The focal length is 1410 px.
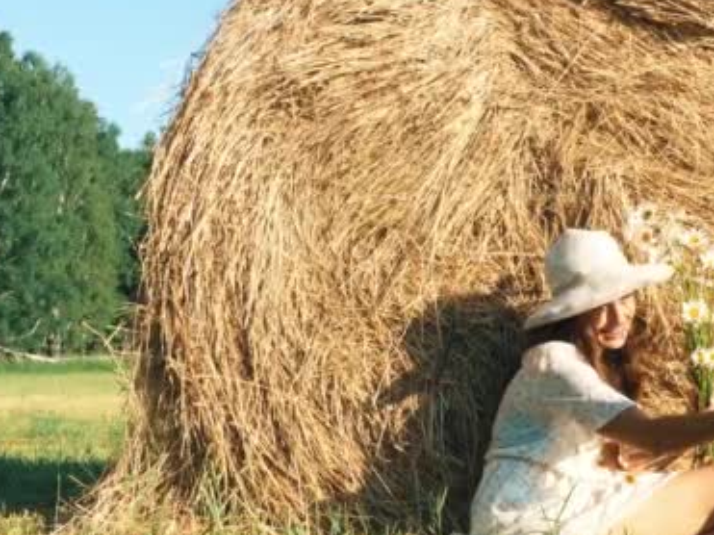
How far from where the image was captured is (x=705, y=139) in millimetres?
4995

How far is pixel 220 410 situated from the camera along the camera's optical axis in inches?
192

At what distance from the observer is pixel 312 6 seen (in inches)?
199

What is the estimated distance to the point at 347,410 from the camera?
4838 millimetres

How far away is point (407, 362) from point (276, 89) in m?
1.08

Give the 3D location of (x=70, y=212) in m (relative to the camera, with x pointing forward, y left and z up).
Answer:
(43.77, 8.79, 1.68)

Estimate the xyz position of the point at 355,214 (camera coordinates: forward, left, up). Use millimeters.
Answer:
(4947, 6, 186)

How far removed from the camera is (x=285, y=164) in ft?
16.4

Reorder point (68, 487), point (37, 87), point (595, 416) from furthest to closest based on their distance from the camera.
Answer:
1. point (37, 87)
2. point (68, 487)
3. point (595, 416)

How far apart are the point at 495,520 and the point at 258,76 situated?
1.83m

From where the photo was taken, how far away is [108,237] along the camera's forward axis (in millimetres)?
46321

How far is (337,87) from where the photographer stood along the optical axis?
16.4 ft

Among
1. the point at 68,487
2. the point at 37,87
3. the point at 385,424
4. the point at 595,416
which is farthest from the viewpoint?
the point at 37,87

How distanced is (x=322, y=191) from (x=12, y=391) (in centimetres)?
1611

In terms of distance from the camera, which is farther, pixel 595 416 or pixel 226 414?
pixel 226 414

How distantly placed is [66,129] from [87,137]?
2407 mm

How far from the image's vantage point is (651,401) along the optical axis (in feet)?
15.6

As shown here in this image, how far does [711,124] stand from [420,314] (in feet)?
4.17

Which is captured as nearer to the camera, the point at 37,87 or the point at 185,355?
the point at 185,355

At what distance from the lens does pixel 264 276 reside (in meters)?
4.87

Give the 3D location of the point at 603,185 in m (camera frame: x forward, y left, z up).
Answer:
(4.86, -0.86, 0.29)

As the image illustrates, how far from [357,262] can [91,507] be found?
1.32 meters
